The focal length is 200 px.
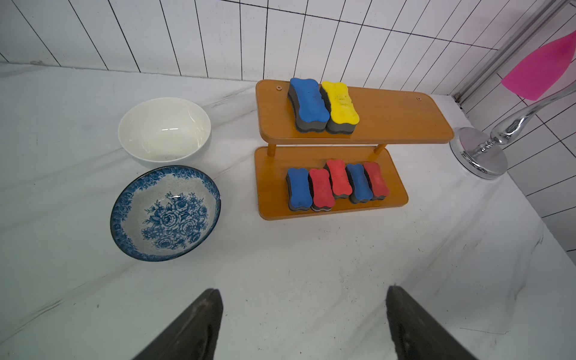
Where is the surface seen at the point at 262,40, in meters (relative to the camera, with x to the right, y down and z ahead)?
(-0.078, -0.287, 0.441)

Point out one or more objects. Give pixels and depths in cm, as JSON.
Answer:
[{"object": "white bowl", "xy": [164, 131], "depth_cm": 33.7}, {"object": "orange-brown shelf", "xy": [398, 121], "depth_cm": 28.9}, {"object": "blue eraser", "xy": [308, 102], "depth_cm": 23.6}, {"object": "yellow eraser", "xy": [340, 104], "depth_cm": 24.7}, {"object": "blue-flowered bowl", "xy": [164, 213], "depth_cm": 28.6}]

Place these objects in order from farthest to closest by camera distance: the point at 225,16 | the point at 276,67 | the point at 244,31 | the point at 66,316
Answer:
the point at 276,67 → the point at 244,31 → the point at 225,16 → the point at 66,316

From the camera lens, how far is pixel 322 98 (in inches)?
10.11

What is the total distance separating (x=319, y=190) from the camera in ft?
1.117

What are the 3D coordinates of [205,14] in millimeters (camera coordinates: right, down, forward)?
(-176, -296, 384)

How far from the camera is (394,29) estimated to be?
48.1 cm

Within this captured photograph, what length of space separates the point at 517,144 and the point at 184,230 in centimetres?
84.1

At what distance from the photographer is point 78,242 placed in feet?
0.845

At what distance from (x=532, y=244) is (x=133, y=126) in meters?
0.780

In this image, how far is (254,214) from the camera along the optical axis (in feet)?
1.072

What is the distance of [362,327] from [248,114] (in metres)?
0.404

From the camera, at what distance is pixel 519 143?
1.839 feet

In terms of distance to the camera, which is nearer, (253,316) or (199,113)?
(253,316)

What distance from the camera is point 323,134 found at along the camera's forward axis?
247 millimetres

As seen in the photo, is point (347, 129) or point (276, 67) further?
point (276, 67)

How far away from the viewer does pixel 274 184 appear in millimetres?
351

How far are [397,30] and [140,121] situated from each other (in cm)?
56.8
